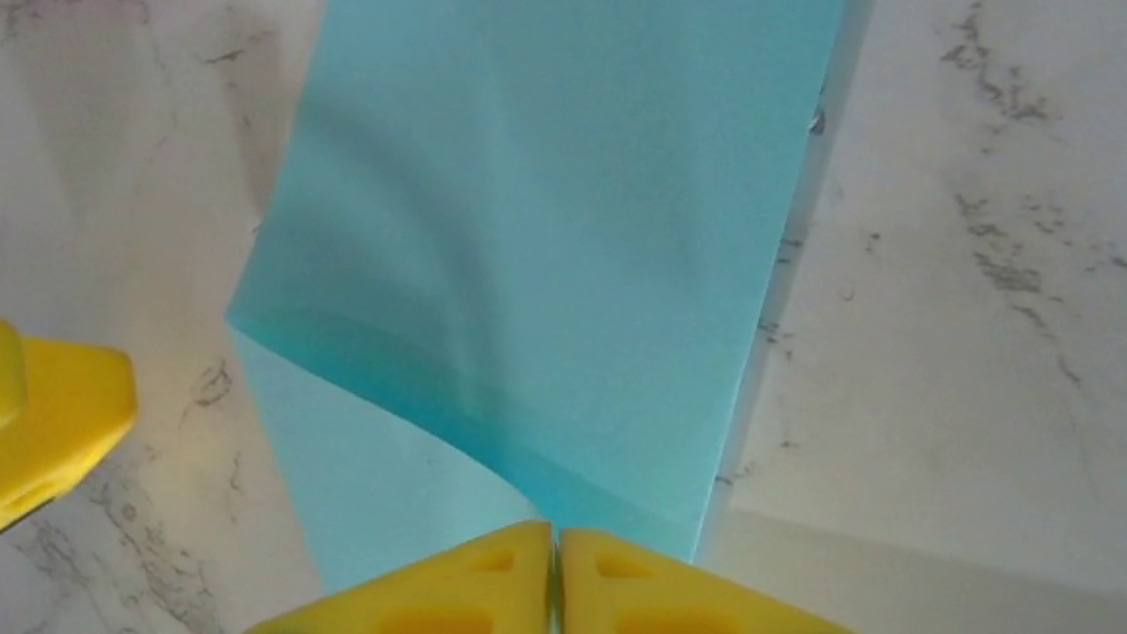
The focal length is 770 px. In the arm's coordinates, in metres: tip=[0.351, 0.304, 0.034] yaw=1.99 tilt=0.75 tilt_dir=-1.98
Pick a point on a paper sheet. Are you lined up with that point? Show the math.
Paper sheet: at (573, 169)
Where the gripper would land if it went straight down: (628, 532)
Gap right in the image ≈ -0.008 m
Gap up in the image ≈ 0.054 m
Image right, in the arm's axes = (cos(yaw), sin(yaw)) = (cos(1.99), sin(1.99)) = (-0.407, 0.913)
Image up, in the arm's axes = (-sin(yaw), cos(yaw)) = (-0.913, -0.407)
Move = gap right × image right + gap up × image up = -0.008 × (-0.407, 0.913) + 0.054 × (-0.913, -0.407) = (-0.046, -0.029) m
Goal = tip + move = (0.351, 0.304) + (-0.046, -0.029) = (0.305, 0.275) m
Distance to move = √((-0.046)² + (-0.029)²) = 0.054 m
Lined up (within 0.02 m)? 0.054 ≥ 0.02, so no
